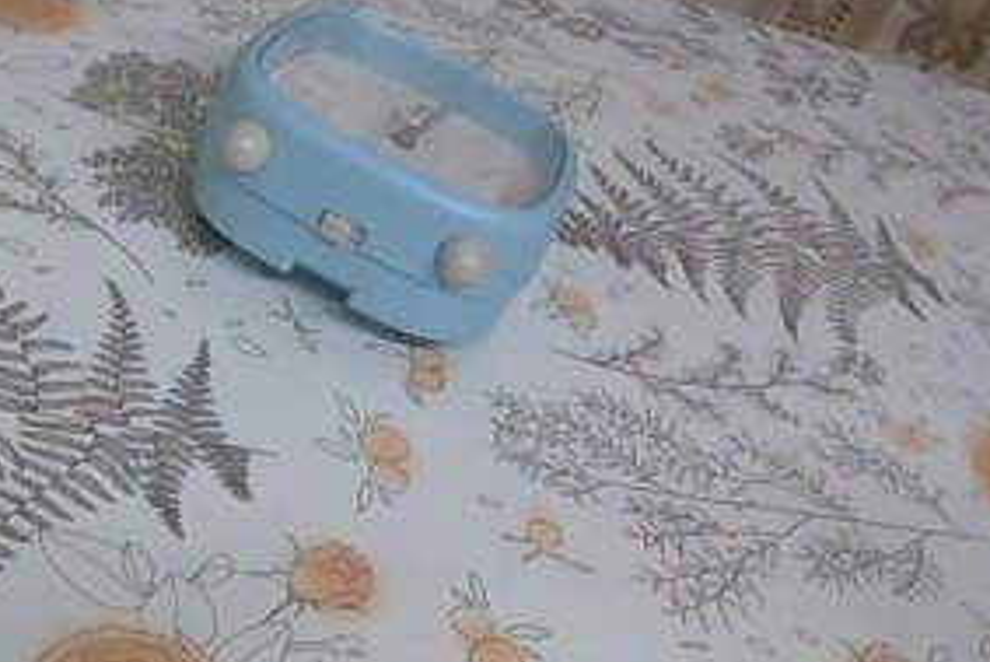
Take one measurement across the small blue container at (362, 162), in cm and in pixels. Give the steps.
Physical size ≈ 8.6 cm
Edge pixels: (223, 88), (542, 257)
Size in the image = √((542 - 223)² + (257 - 88)²) = 361 px
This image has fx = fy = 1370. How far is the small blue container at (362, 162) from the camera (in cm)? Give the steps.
Distance = focal length × physical size / size in the image = 1370 × 8.6 / 361 = 32.6 cm
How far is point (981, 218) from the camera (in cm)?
53.6
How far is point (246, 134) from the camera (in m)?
0.318
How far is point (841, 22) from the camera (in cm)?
64.6
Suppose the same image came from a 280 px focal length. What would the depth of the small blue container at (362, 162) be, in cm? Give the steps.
Distance = focal length × physical size / size in the image = 280 × 8.6 / 361 = 6.7 cm
